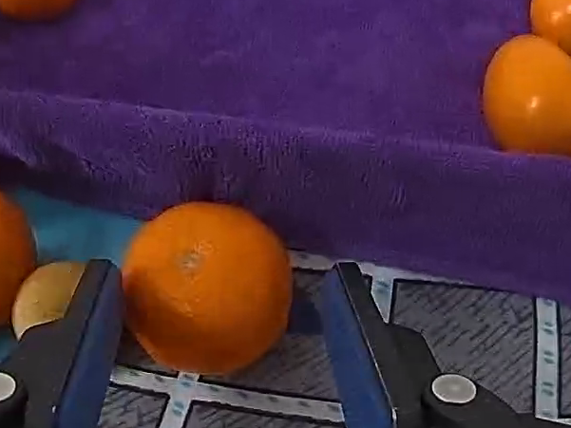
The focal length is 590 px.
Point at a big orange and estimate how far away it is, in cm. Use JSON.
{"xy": [208, 286], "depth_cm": 11.5}
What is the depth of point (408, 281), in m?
0.138
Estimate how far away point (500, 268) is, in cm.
12.6
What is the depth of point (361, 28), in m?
0.195
